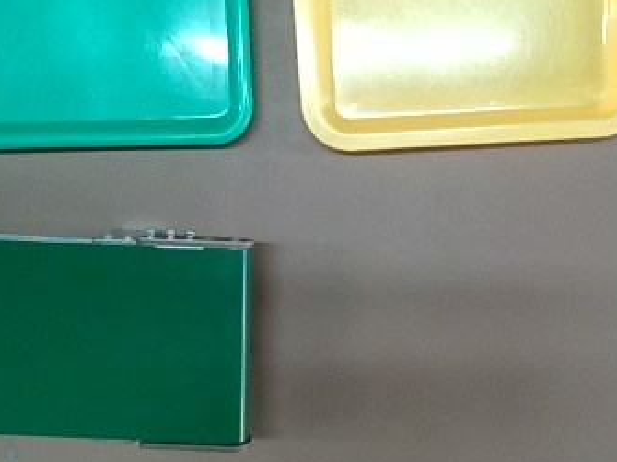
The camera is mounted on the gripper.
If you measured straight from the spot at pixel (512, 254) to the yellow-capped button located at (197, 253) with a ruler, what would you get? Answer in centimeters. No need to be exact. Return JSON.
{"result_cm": null}
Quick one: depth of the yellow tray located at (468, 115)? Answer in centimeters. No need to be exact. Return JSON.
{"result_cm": 56}
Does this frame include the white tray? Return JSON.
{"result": false}
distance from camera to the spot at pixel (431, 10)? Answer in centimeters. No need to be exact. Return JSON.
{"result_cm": 55}
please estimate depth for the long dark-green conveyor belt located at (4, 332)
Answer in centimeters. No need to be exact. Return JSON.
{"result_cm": 54}
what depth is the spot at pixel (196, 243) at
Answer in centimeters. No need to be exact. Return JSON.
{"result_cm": 53}
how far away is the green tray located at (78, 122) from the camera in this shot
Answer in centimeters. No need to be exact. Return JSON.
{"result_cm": 59}
